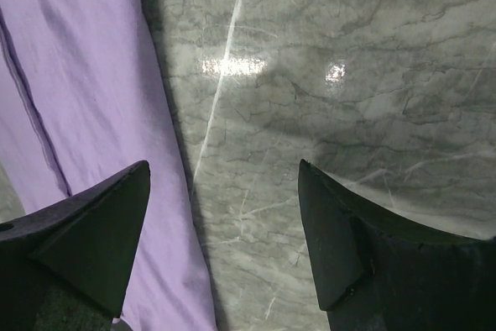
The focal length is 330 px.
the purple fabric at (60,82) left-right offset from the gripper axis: Left: 115 millimetres.
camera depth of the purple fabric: 226 millimetres.
